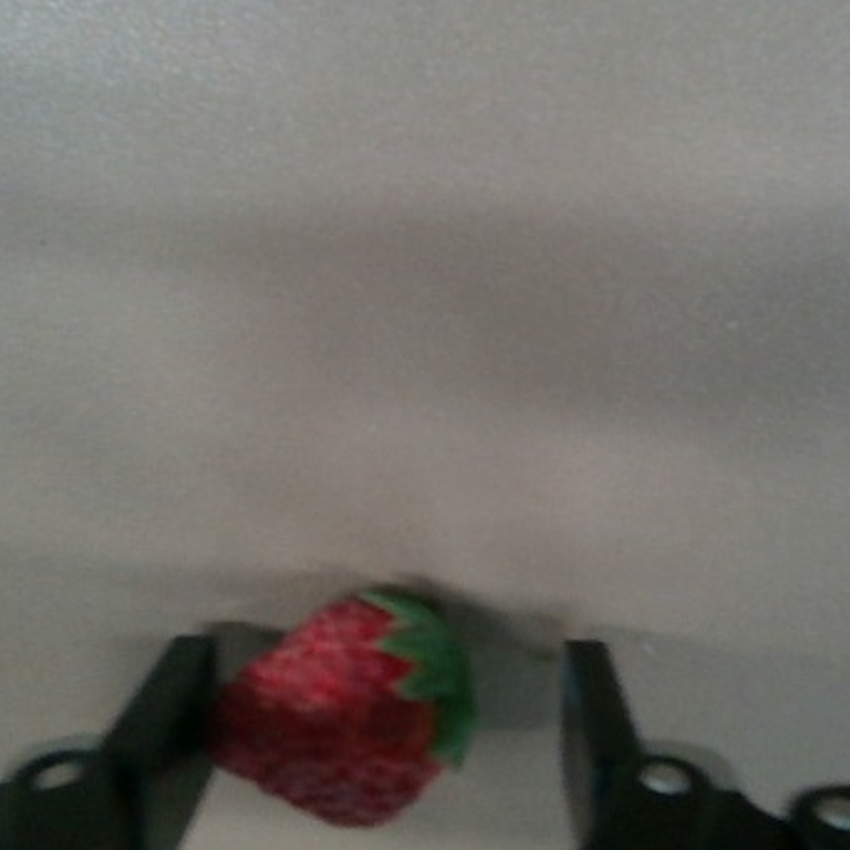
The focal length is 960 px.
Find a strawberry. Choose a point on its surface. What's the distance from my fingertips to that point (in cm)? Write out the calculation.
Where the fingertips would meet: pixel (396, 687), depth: about 16.4 cm
Strawberry: pixel (343, 709), depth: about 13.6 cm
Ahead = object depth - fingertip depth = 13.6 - 16.4 = -2.8 cm
Right of the fingertips: about -0.6 cm
Down from the fingertips: about -0.7 cm
Straight-line distance = sqrt(ahead^2 + right^2 + down^2) = sqrt((-2.8)^2 + (-0.6)^2 + (-0.7)^2) = 2.9 cm
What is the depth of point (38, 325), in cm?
14.4
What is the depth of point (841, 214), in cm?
14.0
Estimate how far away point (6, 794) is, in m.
0.11
